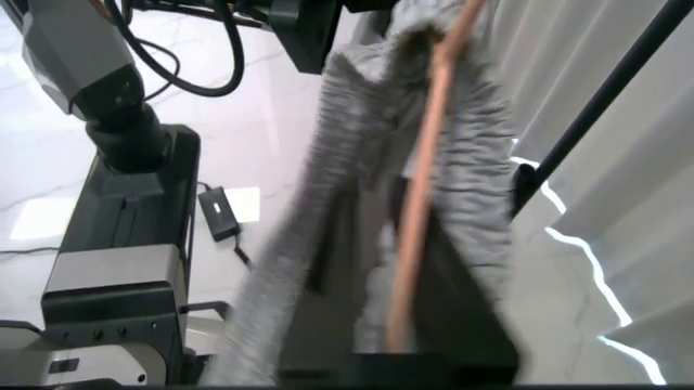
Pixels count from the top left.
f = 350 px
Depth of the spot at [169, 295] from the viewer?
approx. 39.9 cm

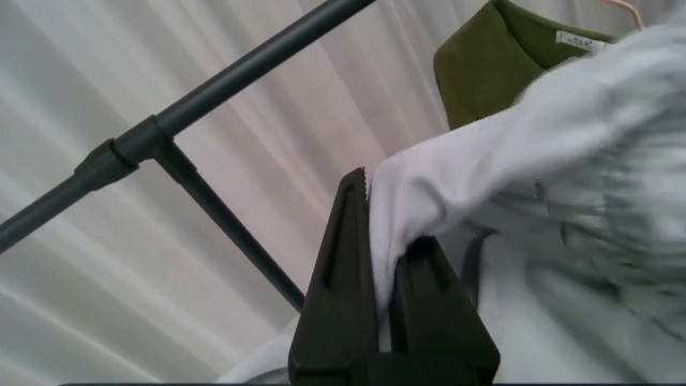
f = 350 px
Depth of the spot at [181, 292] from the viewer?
approx. 108.4 cm

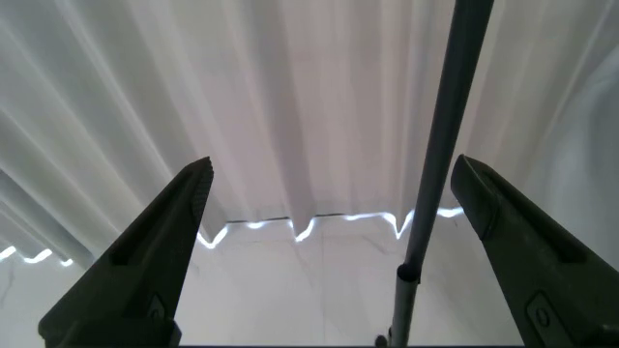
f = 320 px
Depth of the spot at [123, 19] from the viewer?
approx. 78.2 cm

